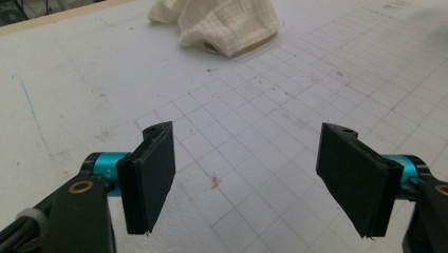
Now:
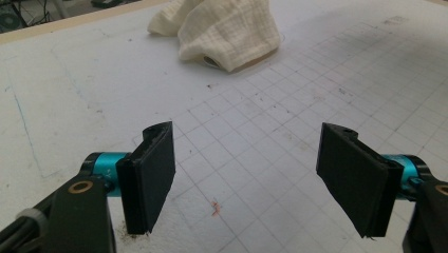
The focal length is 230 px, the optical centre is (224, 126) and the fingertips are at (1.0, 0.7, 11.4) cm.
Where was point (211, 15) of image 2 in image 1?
[210, 1]
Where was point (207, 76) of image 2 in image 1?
[207, 61]
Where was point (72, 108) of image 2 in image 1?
[76, 92]
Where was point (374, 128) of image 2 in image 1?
[370, 107]
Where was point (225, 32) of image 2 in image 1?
[224, 17]
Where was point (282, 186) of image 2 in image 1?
[279, 161]
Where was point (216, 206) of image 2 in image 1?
[215, 180]
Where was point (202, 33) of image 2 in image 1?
[201, 19]
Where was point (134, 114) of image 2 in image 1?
[136, 97]
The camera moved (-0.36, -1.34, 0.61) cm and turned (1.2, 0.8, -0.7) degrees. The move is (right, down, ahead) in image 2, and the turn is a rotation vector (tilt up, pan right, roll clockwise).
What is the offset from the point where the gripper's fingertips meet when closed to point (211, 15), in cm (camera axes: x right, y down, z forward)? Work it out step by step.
Same point in image 1: (210, 1)
Lens distortion: small
With the camera's turn undone = (210, 1) rotated by (-1.2, -0.8, 0.7) degrees = (208, 7)
Parallax in y = 7 - 15 = -8 px, too small to triangulate
Estimated depth ~ 27.0 cm
Right of the camera ~ -1.5 cm
Down from the camera ~ -13.2 cm
From the fingertips = (right, down, depth) - fingertips = (-1.5, -13.2, 27.0) - (1.0, 0.7, 11.4) = (-2.5, -13.9, 15.6) cm
Between the fingers? no
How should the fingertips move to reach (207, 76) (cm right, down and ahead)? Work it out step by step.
Same point in image 1: (207, 61)
Lens distortion: small
With the camera's turn undone = (207, 61) rotated by (-1.2, -0.8, 0.7) degrees = (205, 66)
Parallax in y = 66 - 76 = -10 px
Pixels from centre = 66 - 126 = -60 px
Depth = (focal length * move down - pixels from centre * move ahead) / parallax = (230 * (-1.34) - (-60) * 0.61) / (-10) = (-308.2 - (-36.6)) / (-10) = -271.6 / (-10) = 27.2 cm
Right of the camera = (x - centre x) * depth / focal length = (207 - 224) * 27.2 / 230 = -2.0 cm
Down from the camera = (y - centre y) * depth / focal length = (76 - 126) * 27.2 / 230 = -5.9 cm
From the fingertips = (right, down, depth) - fingertips = (-2.0, -5.9, 27.2) - (1.0, 0.7, 11.4) = (-3.0, -6.6, 15.8) cm
Between the fingers? no
